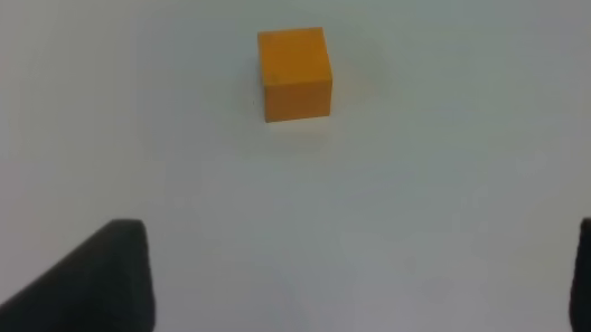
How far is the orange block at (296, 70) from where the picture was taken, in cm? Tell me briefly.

Looks like 38.5 centimetres.

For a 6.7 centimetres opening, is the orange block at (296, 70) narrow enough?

Yes

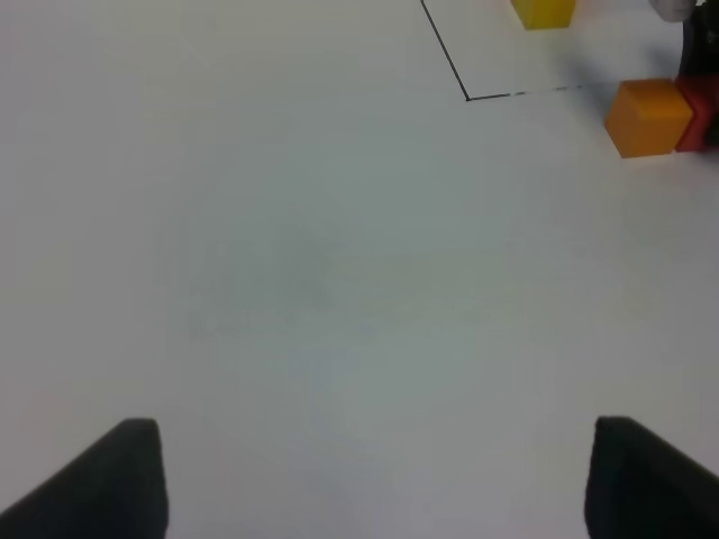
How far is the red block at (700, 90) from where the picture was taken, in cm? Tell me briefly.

Looks like 47.6 centimetres.

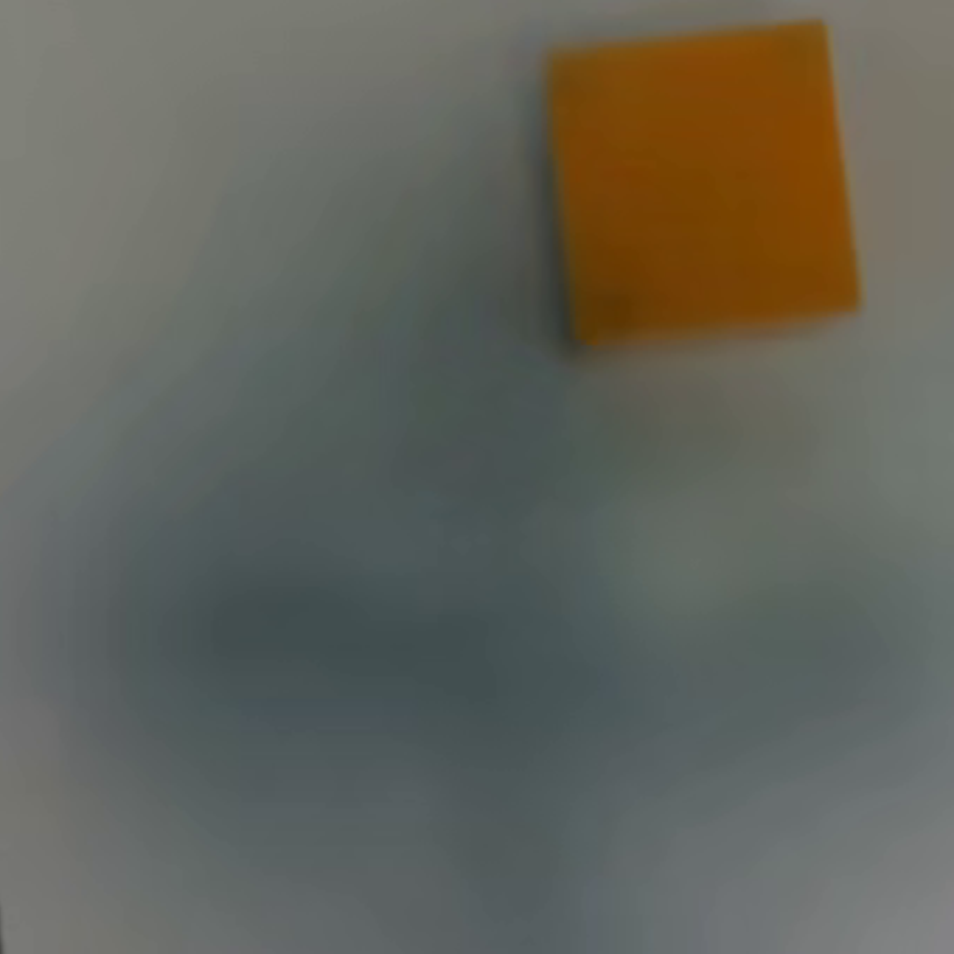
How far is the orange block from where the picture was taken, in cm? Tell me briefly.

Looks like 25.6 centimetres.

